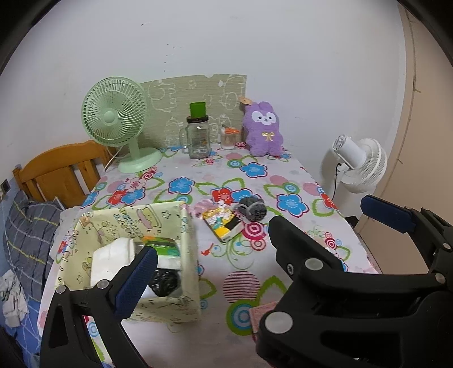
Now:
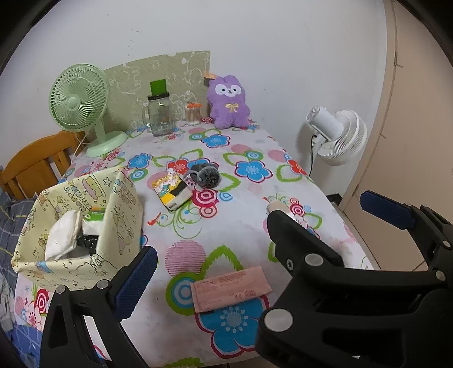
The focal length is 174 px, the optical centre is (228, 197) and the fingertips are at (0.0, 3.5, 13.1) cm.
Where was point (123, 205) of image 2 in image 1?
[191, 242]
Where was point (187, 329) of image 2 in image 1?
[246, 347]
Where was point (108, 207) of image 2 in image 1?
[182, 247]
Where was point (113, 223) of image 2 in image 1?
[191, 263]
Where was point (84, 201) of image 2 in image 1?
[135, 229]
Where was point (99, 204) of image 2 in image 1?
[152, 233]
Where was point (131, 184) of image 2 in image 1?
[191, 219]
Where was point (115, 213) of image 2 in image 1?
[189, 253]
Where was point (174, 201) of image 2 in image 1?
[229, 235]
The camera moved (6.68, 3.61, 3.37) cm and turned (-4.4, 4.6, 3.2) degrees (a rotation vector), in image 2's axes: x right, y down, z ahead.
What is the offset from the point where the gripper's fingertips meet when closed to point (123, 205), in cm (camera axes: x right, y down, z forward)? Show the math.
Match in image 1: (191, 242)
Lens distortion: too large to triangulate
Depth ≈ 18.9 cm
Right of the camera ≈ -13.1 cm
Down from the camera ≈ 1.0 cm
From the fingertips = (right, down, depth) − fingertips = (-13.1, 1.0, 18.9) − (0.0, 3.5, 13.1) = (-13.1, -2.5, 5.8) cm
Between the fingers? no
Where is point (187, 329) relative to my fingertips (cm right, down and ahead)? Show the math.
Match in image 1: (246, 347)
Lens distortion: too large to triangulate
Depth ≈ 15.2 cm
Right of the camera ≈ -4.6 cm
Down from the camera ≈ 15.0 cm
From the fingertips = (right, down, depth) − fingertips = (-4.6, 15.0, 15.2) − (0.0, 3.5, 13.1) = (-4.6, 11.5, 2.1) cm
Between the fingers? no
